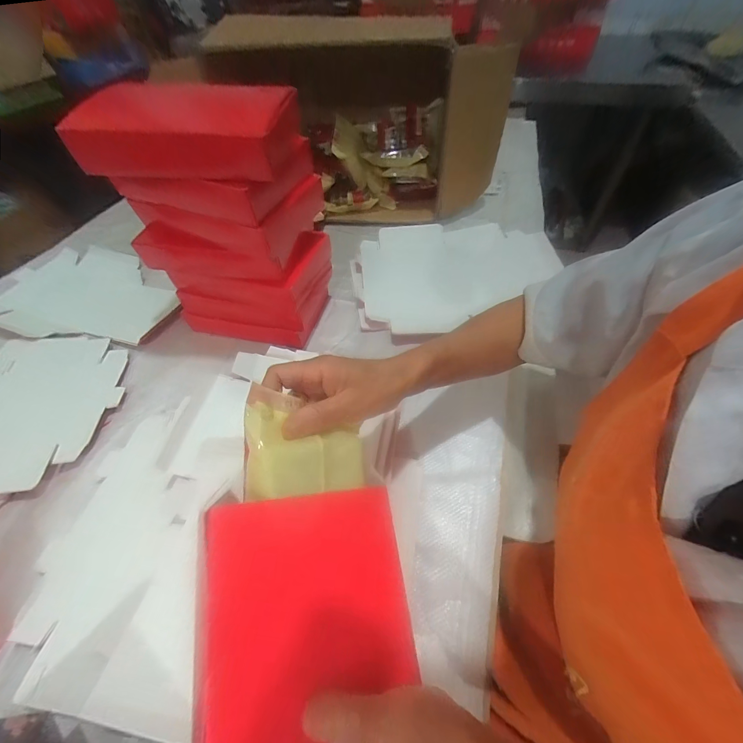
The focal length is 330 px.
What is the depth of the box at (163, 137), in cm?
34.4
